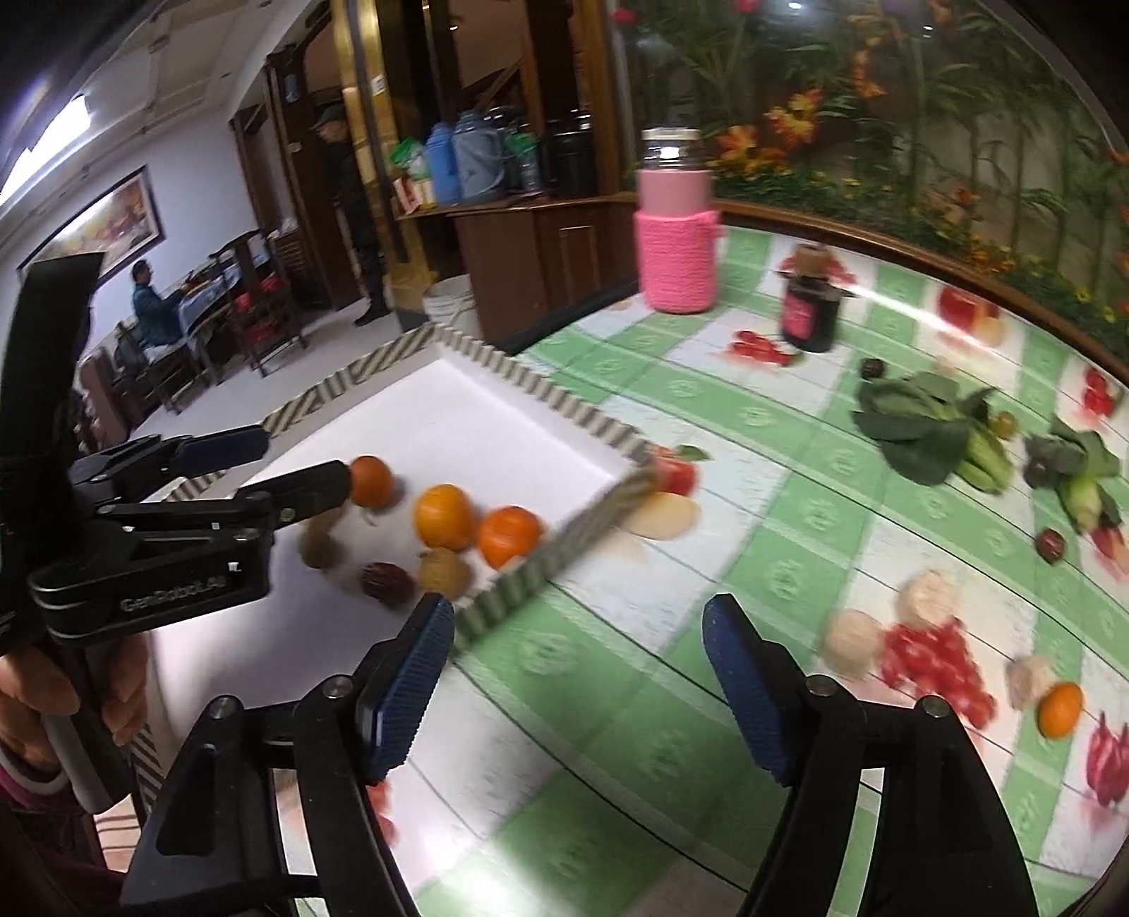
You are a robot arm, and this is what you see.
If you traced a finger across the picture starting from its left side, would it hit the pink knitted jar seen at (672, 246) after the orange seen at (444, 513)?
(A) yes (B) no
Answer: A
If the pink knitted jar were nudged slightly rightward in the image, would it get farther sideways from the orange seen at (444, 513)?
(A) no (B) yes
Answer: B
Relative to the orange seen at (444, 513), does the pink knitted jar belong to the background or the foreground of the shot?
(A) the foreground (B) the background
Answer: B
If a gripper can open just wide enough to grasp the pink knitted jar, can it open wide enough to grasp the orange seen at (444, 513)?
(A) no (B) yes
Answer: B
Which of the pink knitted jar or the orange seen at (444, 513) would leave more free room in a box after being packed?
(A) the orange (B) the pink knitted jar
Answer: A
